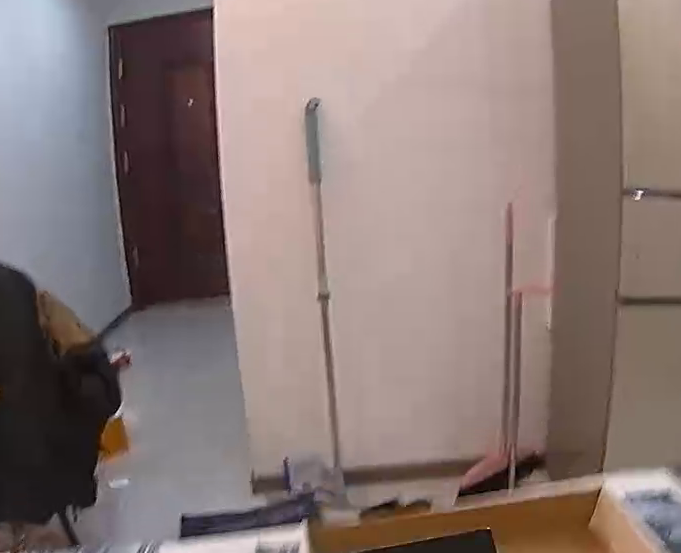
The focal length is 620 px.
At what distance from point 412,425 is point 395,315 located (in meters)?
0.351

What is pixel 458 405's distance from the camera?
1814mm

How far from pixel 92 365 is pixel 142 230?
3.118 metres

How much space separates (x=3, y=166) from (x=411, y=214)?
209.4 centimetres

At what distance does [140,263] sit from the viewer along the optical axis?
172.08 inches

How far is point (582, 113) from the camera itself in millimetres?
1441

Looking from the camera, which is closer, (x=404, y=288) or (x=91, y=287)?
(x=404, y=288)

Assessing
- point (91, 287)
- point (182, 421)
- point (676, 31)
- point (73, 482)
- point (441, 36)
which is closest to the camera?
point (676, 31)

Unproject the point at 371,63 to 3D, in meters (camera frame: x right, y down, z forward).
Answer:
(0.075, -0.600, 1.648)

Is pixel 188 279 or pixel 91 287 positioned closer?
pixel 91 287

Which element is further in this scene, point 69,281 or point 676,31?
point 69,281

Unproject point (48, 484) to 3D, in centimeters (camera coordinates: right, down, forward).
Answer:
(-72.8, 46.8, 132.5)

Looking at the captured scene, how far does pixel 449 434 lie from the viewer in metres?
1.833

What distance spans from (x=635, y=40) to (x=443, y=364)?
1064mm

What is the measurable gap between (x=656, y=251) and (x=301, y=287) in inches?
37.66

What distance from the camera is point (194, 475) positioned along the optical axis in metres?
2.014

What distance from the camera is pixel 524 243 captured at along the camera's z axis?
1.726 metres

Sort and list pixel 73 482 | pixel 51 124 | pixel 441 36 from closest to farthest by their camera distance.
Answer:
pixel 73 482 → pixel 441 36 → pixel 51 124

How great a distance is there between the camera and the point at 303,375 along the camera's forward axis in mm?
1795

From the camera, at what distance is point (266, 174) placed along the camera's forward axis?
170.1cm

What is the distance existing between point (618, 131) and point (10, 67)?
2.806 meters

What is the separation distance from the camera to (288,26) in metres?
1.627

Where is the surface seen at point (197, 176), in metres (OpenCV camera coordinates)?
(-1.003, -0.732, 4.249)
